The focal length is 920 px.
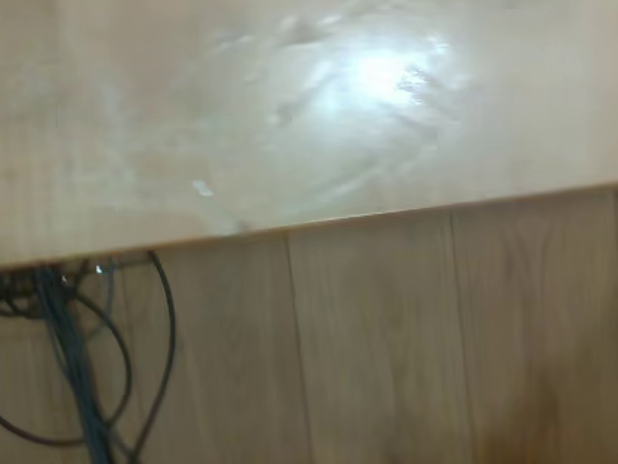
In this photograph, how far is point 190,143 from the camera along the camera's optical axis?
257mm

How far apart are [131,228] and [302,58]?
6.7cm

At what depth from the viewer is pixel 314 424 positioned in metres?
0.649

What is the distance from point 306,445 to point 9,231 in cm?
43.1

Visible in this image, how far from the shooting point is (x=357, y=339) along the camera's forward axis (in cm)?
64.3

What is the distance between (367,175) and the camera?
0.862 ft

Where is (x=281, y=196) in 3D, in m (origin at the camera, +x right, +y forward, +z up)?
(-0.008, 0.261, 0.010)

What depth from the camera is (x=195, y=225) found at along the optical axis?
0.259m

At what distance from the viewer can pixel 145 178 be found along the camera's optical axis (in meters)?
0.257

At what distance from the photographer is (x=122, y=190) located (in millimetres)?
256

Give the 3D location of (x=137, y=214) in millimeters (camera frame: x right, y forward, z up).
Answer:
(-48, 257, 5)

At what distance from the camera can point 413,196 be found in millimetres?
264

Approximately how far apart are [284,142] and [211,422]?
0.424m

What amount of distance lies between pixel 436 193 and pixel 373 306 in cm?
38.1

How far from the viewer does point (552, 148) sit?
267 millimetres

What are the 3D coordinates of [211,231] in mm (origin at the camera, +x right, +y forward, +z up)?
(-27, 259, 0)
